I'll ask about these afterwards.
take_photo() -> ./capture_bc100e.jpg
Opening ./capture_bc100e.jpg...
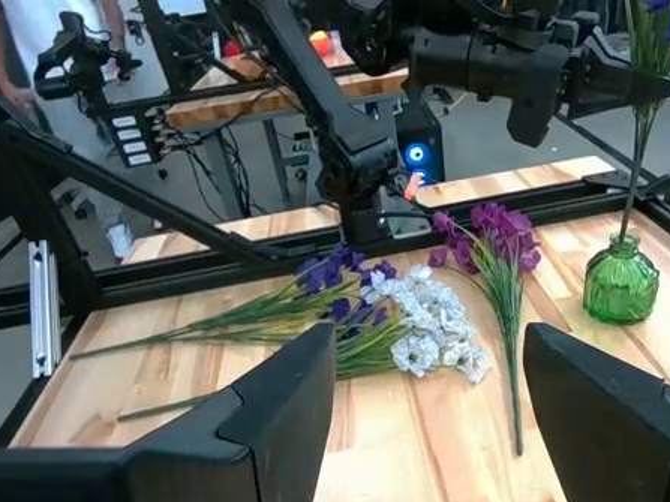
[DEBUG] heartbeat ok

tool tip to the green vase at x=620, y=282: 0.400 m
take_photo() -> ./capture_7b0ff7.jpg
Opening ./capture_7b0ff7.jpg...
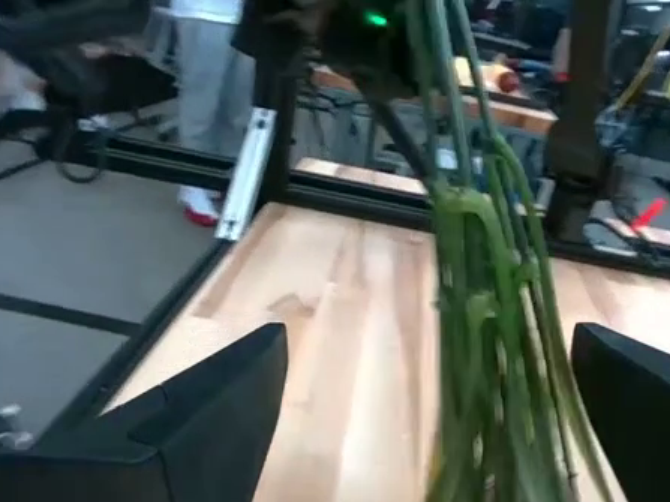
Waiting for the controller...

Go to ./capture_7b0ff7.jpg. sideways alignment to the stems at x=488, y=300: right 0.009 m
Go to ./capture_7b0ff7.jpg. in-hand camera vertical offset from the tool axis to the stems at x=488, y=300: up 0.013 m
